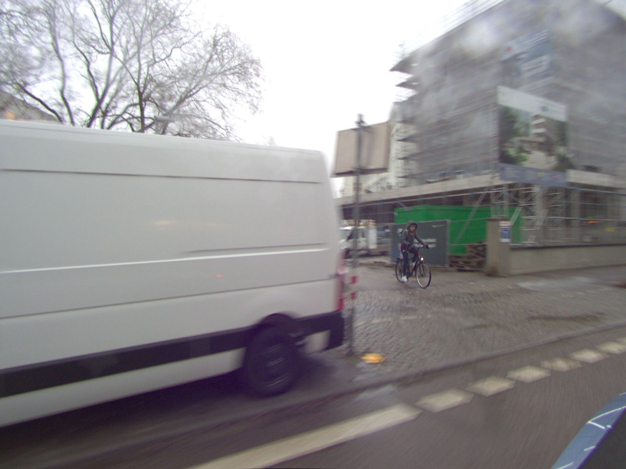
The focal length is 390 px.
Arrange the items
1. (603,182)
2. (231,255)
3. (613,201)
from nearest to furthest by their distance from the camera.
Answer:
(231,255)
(603,182)
(613,201)

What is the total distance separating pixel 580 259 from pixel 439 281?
8443mm

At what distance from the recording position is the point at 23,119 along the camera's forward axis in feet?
10.5

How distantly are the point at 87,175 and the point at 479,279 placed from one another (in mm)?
12099

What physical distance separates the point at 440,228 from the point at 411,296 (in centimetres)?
746

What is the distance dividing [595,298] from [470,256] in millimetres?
5856

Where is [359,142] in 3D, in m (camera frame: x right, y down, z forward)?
(0.62, -1.21, 5.32)

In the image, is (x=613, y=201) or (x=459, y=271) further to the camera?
(x=613, y=201)

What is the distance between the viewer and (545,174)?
16334mm

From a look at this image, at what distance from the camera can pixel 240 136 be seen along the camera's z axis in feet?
12.5

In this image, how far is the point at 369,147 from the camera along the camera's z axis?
5434 mm

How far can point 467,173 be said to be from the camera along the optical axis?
36.5 metres

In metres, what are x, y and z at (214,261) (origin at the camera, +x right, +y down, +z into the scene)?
(-0.88, 0.23, 3.40)

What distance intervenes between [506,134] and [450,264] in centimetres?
515

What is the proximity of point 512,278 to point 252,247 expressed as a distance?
11.9m

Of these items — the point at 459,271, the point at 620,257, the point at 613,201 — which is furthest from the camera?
the point at 613,201

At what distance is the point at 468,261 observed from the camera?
51.5 ft

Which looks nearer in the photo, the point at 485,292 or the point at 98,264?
the point at 98,264

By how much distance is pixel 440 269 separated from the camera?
52.3 ft

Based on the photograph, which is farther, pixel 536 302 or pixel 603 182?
pixel 603 182

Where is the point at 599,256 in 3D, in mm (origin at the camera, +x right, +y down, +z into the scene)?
(12227, 894, 17452)

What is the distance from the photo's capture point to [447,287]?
35.8ft

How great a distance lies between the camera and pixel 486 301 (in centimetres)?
921
